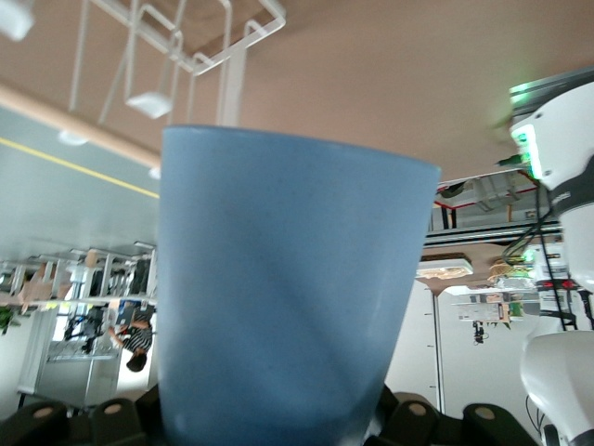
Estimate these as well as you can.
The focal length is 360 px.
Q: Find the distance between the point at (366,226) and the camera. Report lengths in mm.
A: Roughly 86 mm
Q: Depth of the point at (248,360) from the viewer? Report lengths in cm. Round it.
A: Roughly 9 cm
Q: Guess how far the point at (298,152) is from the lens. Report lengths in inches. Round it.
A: Roughly 3 in
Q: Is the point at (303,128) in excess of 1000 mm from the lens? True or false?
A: False
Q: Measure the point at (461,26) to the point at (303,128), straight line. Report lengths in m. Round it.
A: Roughly 0.25 m
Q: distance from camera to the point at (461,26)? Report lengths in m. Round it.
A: Roughly 0.35 m
